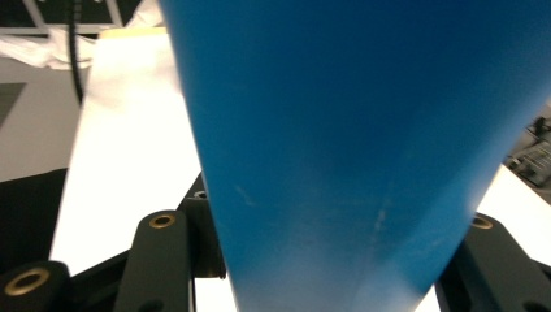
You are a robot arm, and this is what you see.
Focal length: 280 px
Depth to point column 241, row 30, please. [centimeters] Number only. 3.3
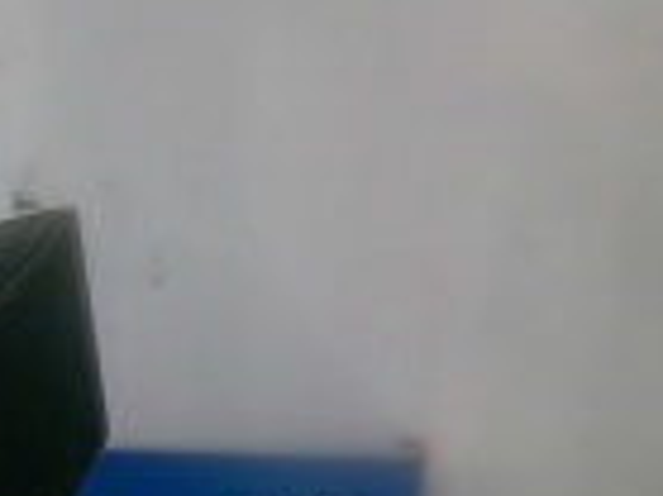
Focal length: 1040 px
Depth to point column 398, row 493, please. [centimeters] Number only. 30.6
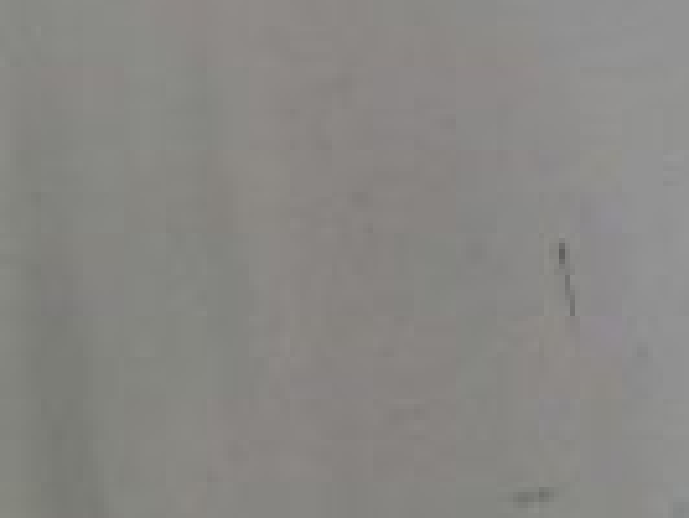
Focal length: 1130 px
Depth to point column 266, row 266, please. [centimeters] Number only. 20.8
